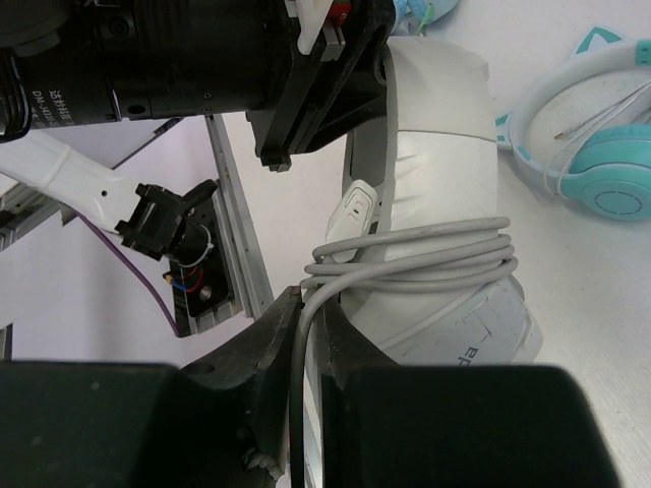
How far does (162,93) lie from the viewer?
5.62 inches

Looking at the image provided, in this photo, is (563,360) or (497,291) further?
(563,360)

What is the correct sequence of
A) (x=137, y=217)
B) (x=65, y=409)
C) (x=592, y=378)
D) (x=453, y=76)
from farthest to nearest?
(x=137, y=217)
(x=592, y=378)
(x=453, y=76)
(x=65, y=409)

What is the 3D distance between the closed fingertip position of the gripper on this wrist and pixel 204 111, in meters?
0.085

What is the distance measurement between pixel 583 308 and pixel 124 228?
1.541 feet

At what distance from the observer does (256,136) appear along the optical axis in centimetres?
19.0

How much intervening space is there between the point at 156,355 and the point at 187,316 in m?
0.071

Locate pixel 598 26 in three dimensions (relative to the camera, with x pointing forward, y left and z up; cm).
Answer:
(41.2, -28.5, 23.3)

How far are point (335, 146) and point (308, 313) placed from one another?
466 millimetres

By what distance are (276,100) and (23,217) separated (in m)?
0.987

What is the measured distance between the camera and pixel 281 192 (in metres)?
0.560

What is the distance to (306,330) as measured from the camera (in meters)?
0.101

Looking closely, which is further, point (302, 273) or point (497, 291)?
point (302, 273)

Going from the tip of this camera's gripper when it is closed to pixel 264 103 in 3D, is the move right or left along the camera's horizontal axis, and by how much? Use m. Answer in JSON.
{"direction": "left", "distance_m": 0.019}

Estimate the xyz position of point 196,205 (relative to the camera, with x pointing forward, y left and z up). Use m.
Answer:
(0.582, 0.189, 0.064)

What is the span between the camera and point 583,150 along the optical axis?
33.9cm

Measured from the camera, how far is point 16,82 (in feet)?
0.400

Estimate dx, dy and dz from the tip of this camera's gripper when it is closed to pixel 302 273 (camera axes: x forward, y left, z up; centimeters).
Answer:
(34.3, 2.2, -1.3)

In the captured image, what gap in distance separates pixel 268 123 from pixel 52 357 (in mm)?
691

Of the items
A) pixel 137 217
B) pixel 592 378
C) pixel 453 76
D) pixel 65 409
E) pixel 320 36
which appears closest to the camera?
pixel 65 409

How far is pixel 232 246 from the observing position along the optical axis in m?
0.570

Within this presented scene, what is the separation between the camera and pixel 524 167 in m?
0.390

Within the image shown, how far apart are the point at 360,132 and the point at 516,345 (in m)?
0.151

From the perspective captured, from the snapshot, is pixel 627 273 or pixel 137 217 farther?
pixel 137 217

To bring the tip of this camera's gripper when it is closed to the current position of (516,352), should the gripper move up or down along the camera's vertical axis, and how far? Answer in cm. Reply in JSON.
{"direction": "down", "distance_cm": 2.4}

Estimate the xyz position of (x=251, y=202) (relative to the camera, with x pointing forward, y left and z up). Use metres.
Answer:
(0.579, 0.108, 0.068)

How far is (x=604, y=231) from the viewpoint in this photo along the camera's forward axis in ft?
1.189
